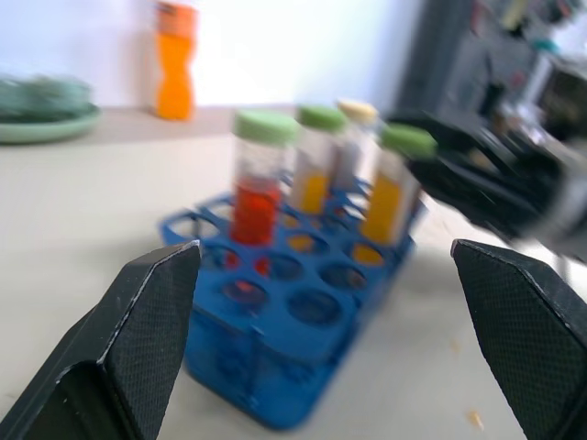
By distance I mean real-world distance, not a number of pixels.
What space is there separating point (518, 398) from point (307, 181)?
20.7cm

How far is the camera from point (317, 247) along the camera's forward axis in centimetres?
24.4

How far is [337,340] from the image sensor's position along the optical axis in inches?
6.38

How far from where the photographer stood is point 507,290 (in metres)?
0.076

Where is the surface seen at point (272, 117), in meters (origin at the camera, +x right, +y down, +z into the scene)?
(-0.011, -0.057, 0.197)

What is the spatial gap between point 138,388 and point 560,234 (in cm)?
27.4

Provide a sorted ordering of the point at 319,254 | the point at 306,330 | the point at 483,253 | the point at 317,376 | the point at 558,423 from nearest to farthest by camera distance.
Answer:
the point at 558,423 < the point at 483,253 < the point at 306,330 < the point at 317,376 < the point at 319,254

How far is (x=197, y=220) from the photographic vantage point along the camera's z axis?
0.241m

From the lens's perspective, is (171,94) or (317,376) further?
(171,94)

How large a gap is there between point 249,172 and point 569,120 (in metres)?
0.186

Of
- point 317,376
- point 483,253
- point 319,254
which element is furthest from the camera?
point 319,254

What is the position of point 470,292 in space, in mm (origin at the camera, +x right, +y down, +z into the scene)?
(45, 18, 91)

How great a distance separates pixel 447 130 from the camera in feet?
0.875

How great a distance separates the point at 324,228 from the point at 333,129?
72 millimetres

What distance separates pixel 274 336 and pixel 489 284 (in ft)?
0.318

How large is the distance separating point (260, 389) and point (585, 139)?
22.6 cm

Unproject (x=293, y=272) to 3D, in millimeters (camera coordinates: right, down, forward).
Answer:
(0, 30, 212)

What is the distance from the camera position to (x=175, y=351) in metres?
0.081

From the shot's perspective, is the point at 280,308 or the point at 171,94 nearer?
the point at 280,308

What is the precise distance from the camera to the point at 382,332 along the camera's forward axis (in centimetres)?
23.7

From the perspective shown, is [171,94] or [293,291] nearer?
[293,291]

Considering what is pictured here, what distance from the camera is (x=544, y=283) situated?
0.226ft

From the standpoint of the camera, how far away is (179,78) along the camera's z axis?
1.966 ft
